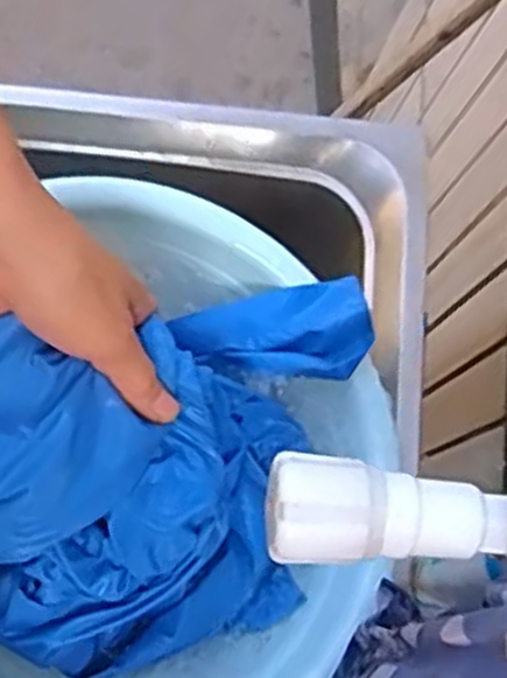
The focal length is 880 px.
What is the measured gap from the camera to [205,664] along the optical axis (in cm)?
49.7

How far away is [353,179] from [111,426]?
0.286 m

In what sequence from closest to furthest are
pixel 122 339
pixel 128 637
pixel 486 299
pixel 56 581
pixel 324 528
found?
pixel 324 528
pixel 122 339
pixel 56 581
pixel 128 637
pixel 486 299

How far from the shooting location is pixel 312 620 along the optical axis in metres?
0.515

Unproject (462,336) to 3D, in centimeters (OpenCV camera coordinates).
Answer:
(18.6, 0.1, 83.9)

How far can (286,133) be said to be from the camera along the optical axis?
0.616 metres

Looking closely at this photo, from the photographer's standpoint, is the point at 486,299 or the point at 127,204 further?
the point at 486,299

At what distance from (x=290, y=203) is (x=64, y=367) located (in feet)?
0.931

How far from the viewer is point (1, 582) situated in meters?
0.463

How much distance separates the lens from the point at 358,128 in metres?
0.619

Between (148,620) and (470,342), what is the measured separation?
44.8 centimetres

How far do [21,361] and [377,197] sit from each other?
1.000 feet

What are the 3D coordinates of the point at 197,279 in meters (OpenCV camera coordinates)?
(-0.036, -0.035, 0.550)

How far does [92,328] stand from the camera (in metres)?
0.376

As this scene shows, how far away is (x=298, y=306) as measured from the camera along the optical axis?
0.536 meters

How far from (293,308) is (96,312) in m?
0.185

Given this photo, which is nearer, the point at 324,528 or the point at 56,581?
the point at 324,528

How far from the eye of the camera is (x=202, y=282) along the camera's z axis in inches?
21.68

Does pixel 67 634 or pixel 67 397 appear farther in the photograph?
pixel 67 634

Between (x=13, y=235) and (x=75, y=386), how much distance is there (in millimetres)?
79

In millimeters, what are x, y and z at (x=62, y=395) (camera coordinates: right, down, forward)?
(-87, 25, 392)

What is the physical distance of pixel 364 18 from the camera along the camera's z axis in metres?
1.562

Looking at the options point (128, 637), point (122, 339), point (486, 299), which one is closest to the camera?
point (122, 339)
